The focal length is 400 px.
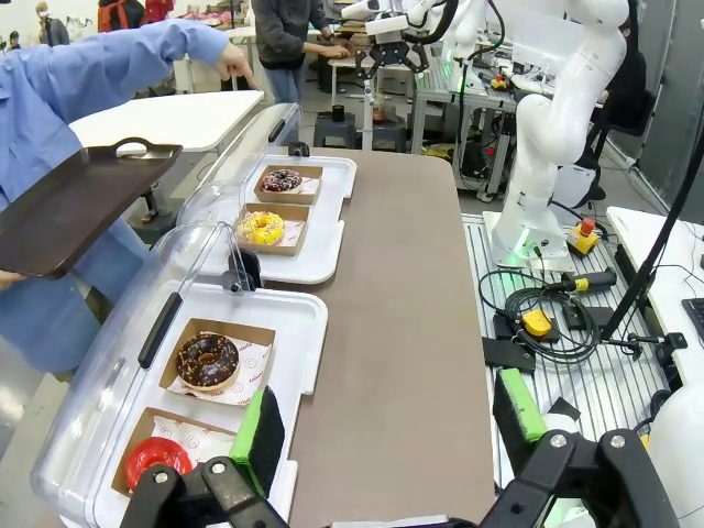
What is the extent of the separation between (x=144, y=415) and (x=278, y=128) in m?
0.555

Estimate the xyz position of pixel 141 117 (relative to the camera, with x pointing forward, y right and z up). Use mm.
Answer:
(1395, -858, 623)

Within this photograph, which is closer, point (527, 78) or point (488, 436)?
point (488, 436)

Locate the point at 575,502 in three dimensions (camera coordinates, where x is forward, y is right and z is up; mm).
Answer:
(512, 377, -390)

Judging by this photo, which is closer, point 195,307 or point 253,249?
point 195,307

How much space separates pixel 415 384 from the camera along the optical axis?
0.554 metres

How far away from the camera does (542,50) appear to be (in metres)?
1.859

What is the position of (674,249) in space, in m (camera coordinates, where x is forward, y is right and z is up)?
(0.941, 0.999, 0.063)

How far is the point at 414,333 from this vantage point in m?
0.623

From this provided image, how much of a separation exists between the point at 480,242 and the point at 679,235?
0.739 meters

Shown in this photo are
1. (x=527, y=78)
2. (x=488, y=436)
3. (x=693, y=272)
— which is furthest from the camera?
(x=527, y=78)

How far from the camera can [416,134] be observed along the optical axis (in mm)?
2200

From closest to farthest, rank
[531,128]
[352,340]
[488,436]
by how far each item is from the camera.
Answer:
[488,436], [352,340], [531,128]

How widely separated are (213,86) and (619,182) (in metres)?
3.929

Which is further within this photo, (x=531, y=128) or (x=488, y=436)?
(x=531, y=128)

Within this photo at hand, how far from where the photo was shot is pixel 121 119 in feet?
4.546

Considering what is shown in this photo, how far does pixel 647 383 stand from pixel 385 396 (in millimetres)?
636

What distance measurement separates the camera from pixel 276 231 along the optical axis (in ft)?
2.495

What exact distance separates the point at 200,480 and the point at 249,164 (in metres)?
0.605

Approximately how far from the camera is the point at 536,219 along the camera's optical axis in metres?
0.917

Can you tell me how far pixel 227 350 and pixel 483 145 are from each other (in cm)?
238.4

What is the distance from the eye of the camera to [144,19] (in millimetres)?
3199

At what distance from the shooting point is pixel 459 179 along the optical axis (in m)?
2.481
